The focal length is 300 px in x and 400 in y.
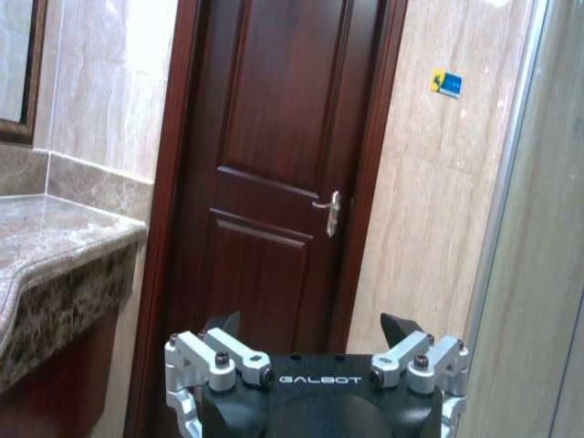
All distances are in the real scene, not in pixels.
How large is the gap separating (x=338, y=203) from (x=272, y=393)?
3.749 ft

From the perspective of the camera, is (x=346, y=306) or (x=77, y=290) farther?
(x=346, y=306)

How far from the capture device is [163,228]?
3.609 ft

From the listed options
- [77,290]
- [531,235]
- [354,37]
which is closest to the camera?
[77,290]

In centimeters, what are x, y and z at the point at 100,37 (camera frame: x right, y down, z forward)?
(-70.7, -50.8, 107.4)

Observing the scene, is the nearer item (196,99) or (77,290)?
(77,290)

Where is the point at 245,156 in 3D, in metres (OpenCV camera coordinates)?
(-0.202, -0.207, 1.219)

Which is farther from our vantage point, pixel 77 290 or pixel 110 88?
pixel 110 88

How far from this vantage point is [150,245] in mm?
1097

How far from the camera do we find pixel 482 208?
1206 millimetres

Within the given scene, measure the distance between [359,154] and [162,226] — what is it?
78.5cm

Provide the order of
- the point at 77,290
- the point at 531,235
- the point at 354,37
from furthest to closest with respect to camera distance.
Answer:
the point at 354,37
the point at 531,235
the point at 77,290

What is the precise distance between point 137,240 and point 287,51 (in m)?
0.796

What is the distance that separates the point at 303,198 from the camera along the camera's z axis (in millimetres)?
1242

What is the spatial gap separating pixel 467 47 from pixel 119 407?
1722 millimetres

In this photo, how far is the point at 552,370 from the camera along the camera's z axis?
88.2 cm

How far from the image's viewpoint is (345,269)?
115.6cm

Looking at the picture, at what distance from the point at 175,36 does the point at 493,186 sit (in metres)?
1.311

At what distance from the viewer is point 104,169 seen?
1.079 metres

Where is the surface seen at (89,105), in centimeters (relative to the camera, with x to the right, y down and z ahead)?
(-75.0, -32.5, 108.0)

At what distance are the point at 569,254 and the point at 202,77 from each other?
1343 mm

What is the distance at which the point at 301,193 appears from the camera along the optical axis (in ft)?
4.070

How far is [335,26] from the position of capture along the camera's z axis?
1.218m
